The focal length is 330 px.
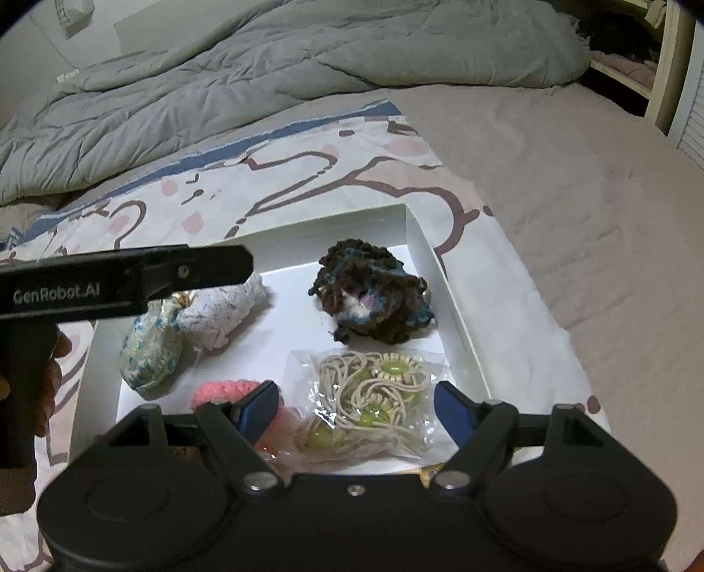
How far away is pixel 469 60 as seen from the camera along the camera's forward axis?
0.582m

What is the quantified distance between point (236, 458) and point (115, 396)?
286 mm

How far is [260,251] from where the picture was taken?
299 mm

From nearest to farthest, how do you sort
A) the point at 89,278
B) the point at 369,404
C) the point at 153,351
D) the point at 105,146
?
the point at 89,278, the point at 369,404, the point at 153,351, the point at 105,146

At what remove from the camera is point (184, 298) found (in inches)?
10.75

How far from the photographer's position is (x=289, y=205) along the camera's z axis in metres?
0.377

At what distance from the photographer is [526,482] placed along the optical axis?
0.050 m

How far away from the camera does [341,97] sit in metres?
0.604

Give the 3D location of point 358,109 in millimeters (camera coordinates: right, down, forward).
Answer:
(0, -375, 548)

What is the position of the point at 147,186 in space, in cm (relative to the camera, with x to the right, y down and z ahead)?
(-36.7, -20.8, 45.6)

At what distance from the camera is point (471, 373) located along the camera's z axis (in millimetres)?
200

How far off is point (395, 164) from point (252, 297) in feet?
0.807

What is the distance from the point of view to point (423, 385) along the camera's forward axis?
20.4 centimetres

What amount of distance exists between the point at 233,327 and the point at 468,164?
0.375 m

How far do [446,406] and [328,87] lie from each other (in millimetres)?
712

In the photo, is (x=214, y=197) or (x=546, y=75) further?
(x=546, y=75)

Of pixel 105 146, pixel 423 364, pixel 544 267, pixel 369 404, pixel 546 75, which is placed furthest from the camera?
pixel 546 75

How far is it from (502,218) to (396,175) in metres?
0.137

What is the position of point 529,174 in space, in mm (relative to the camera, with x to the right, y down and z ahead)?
(248, -192, 403)

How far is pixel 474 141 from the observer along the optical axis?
457mm

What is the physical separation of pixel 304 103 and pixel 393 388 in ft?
2.132

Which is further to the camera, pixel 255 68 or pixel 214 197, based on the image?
pixel 255 68

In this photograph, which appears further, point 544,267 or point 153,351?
point 544,267
